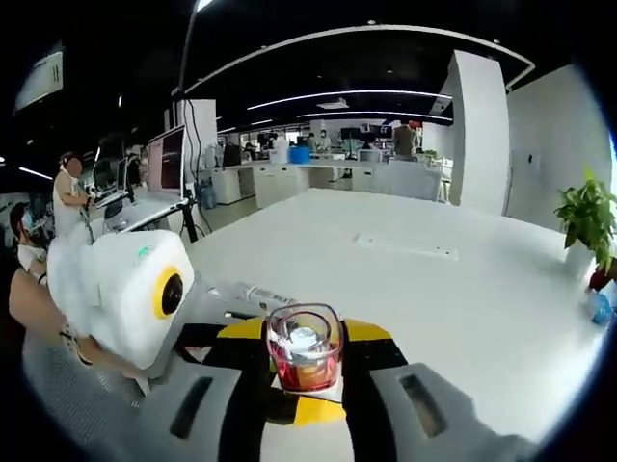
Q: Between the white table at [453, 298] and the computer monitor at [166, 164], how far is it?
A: approx 87.6 centimetres
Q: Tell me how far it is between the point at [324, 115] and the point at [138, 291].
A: That's roughly 628.2 centimetres.
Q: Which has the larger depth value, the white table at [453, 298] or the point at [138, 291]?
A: The white table at [453, 298] is farther.
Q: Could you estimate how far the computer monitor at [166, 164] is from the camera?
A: I'd estimate 54.8 centimetres.
